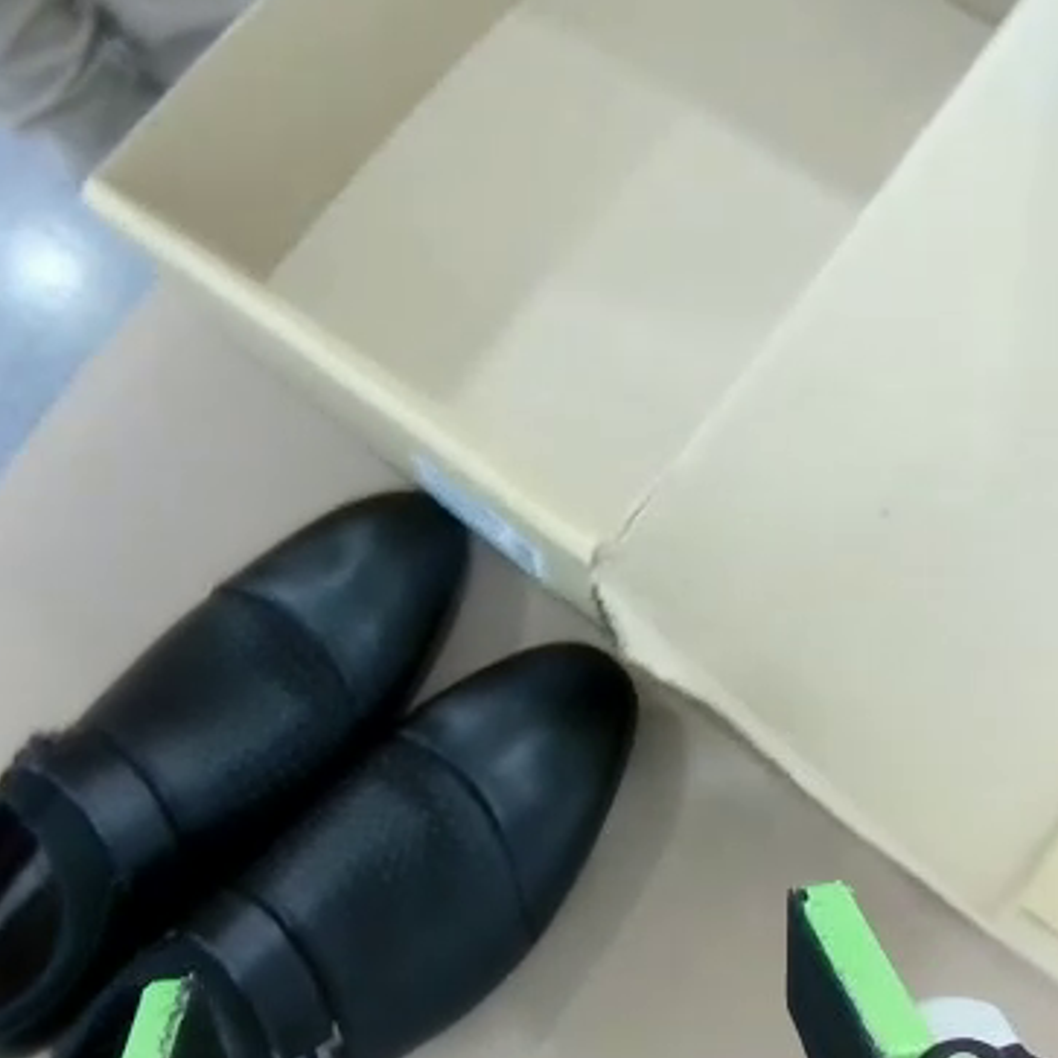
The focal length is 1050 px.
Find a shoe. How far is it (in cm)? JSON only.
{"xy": [126, 811], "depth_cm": 32.2}
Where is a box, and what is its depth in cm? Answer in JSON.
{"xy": [843, 292], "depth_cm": 25.8}
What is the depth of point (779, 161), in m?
0.39
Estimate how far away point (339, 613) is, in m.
0.36
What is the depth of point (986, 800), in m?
0.33
